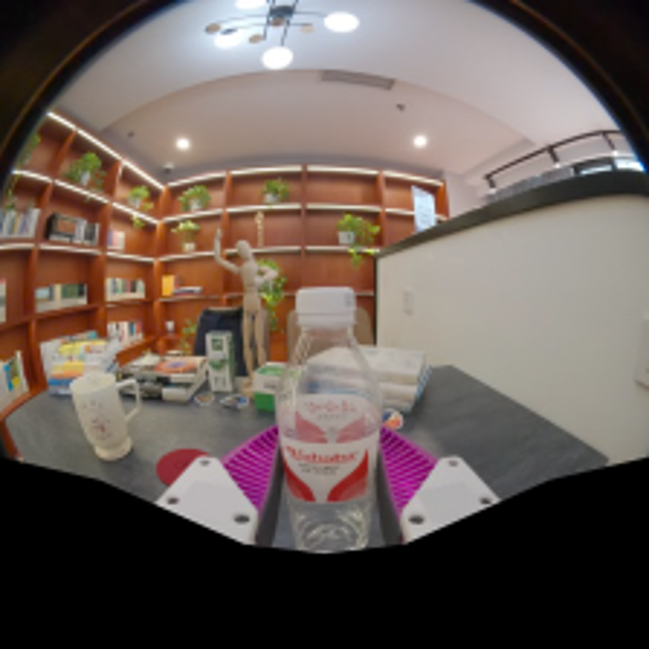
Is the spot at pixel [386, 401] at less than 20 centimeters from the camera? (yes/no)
No
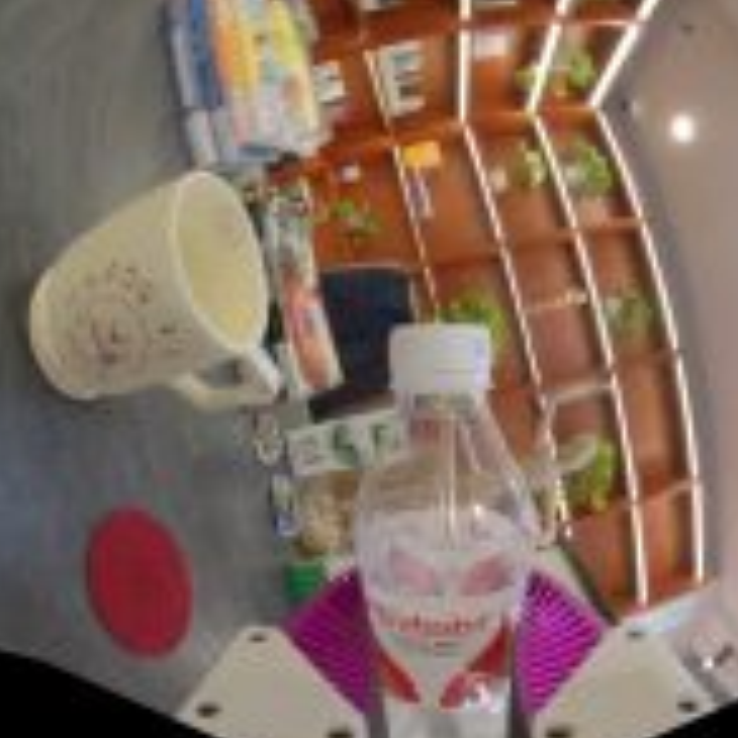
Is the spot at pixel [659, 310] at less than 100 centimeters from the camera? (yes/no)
No
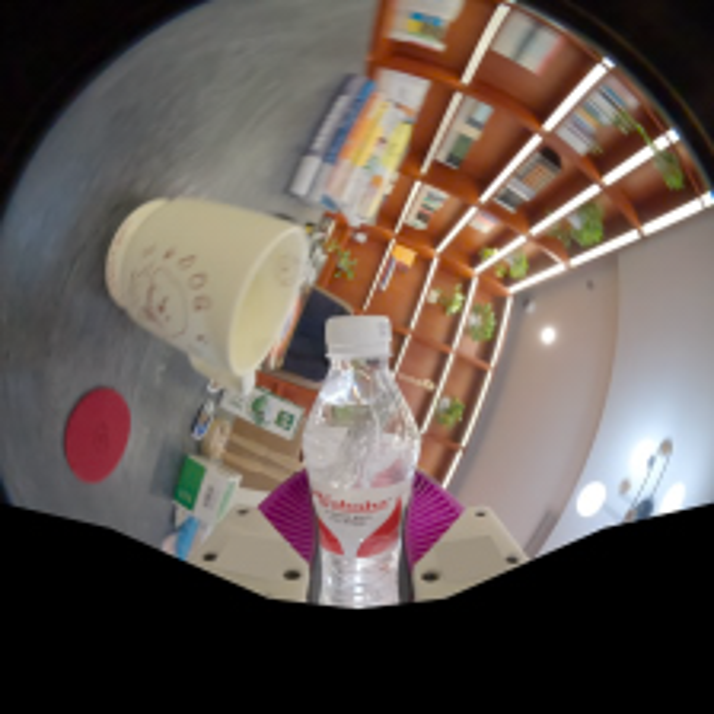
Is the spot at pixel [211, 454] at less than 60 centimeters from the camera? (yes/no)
Yes
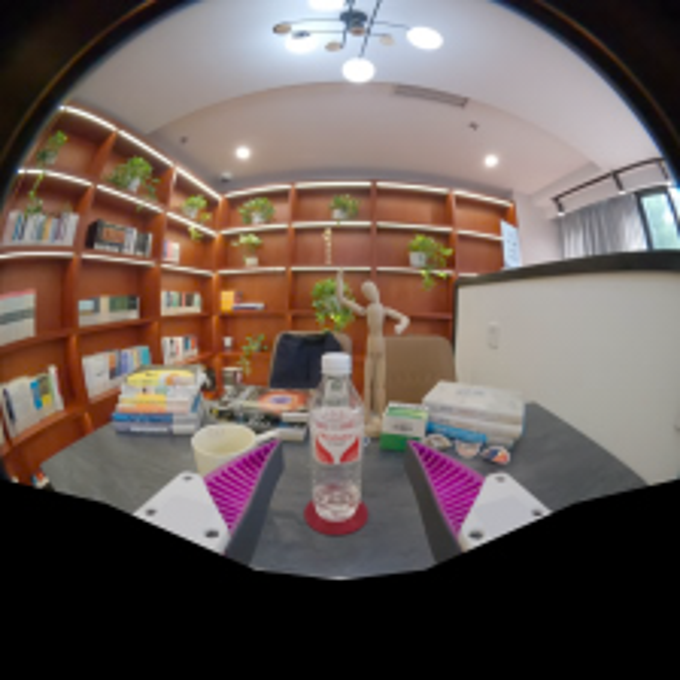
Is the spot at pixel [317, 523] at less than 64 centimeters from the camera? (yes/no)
Yes
